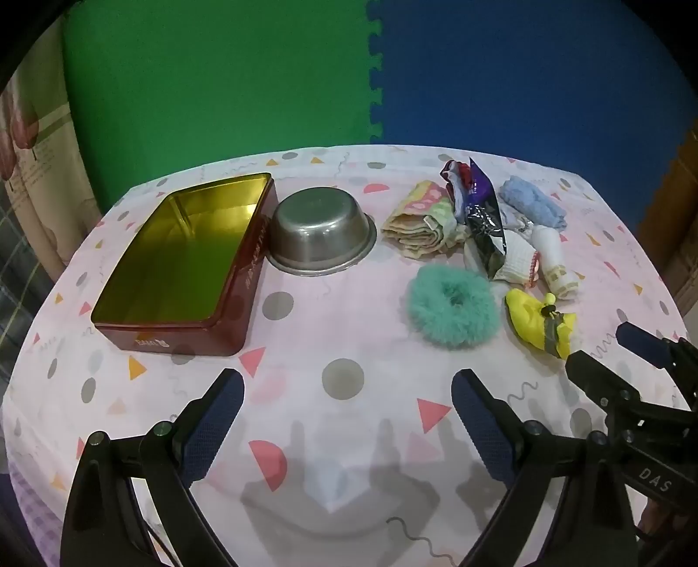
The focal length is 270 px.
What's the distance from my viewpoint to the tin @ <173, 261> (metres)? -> 0.293 metres
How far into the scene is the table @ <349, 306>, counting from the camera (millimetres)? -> 241 millimetres
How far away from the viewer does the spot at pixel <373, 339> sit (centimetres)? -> 21.8 centimetres
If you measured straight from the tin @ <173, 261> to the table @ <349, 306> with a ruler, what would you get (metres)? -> 0.238 metres
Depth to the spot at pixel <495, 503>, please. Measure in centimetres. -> 12.3 centimetres
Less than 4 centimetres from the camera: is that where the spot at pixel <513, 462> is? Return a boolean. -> False
